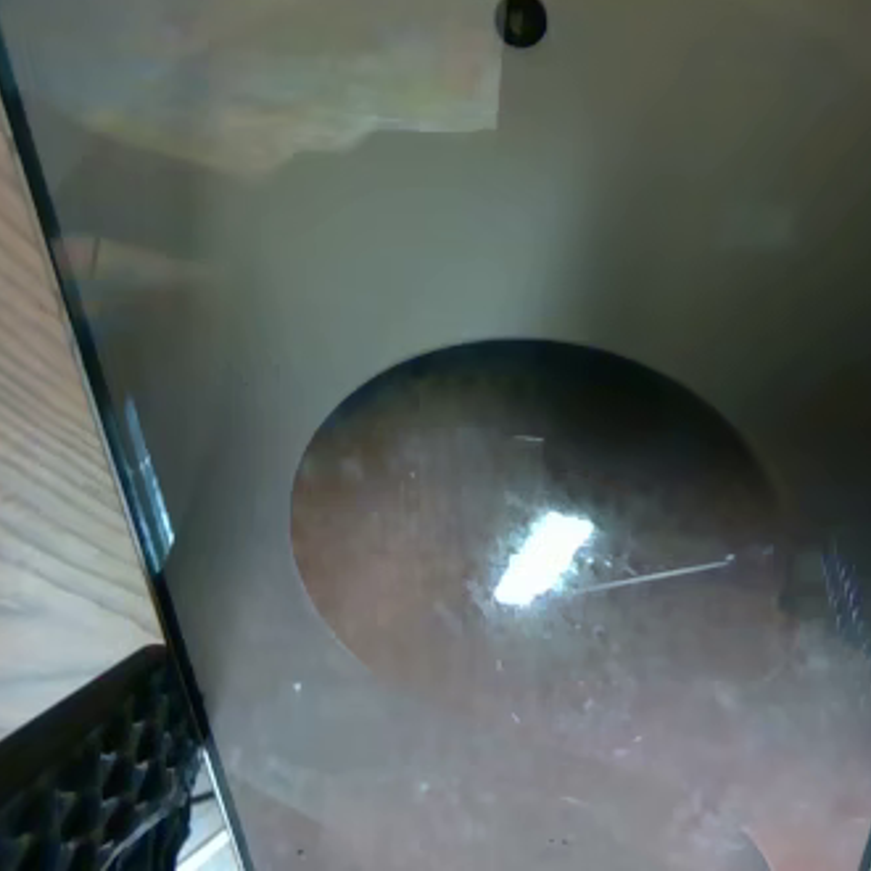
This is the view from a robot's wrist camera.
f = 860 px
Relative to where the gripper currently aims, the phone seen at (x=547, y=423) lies 0.000 meters right and 0.036 meters up.
